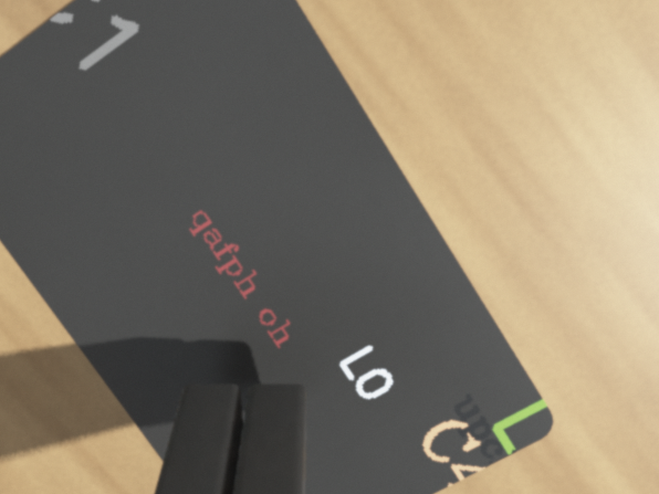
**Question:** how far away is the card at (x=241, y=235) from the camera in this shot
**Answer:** 8.9cm or so.

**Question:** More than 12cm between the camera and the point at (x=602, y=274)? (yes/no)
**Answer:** no

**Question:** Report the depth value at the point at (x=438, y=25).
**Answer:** 8.2cm.

